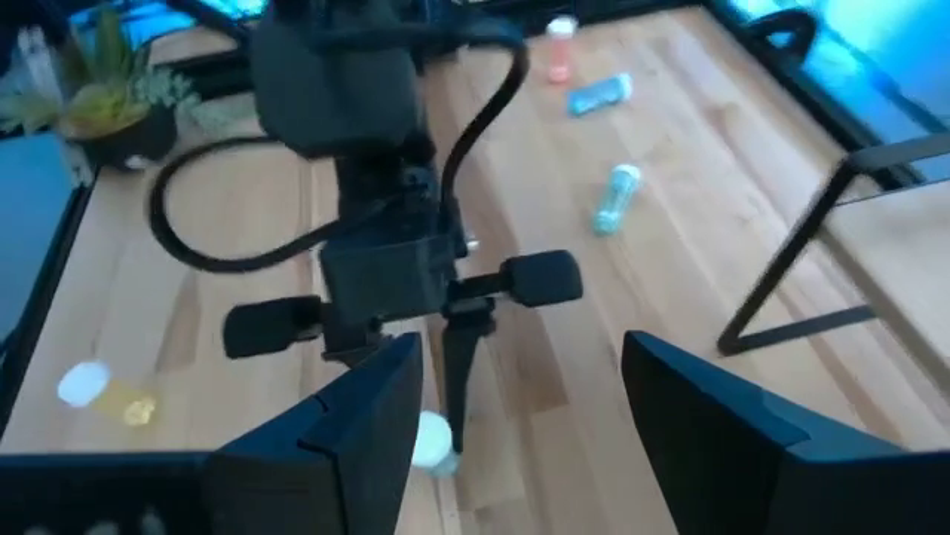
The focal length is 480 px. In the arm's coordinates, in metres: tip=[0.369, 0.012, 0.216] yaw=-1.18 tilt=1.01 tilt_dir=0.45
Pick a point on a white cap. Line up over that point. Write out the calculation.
White cap: pixel (83, 381)
Where the gripper would land: (537, 525)
Gap right in the picture ≈ -0.278 m
Gap up in the picture ≈ 0.071 m
Picture right, in the arm's axes = (cos(yaw), sin(yaw)) = (cos(-1.18), sin(-1.18)) = (0.381, -0.925)
Picture up, in the arm's axes = (-sin(yaw), cos(yaw)) = (0.925, 0.381)
Move = gap right * picture right + gap up * picture up = -0.278 * (0.381, -0.925) + 0.071 * (0.925, 0.381) = (-0.040, 0.284) m
New position = tip + move = (0.369, 0.012) + (-0.040, 0.284) = (0.329, 0.296) m
Distance to move = sqrt((-0.040)^2 + 0.284^2) = 0.287 m
Lined up to begin with (within 0.02 m)? 0.287 >= 0.02, so no
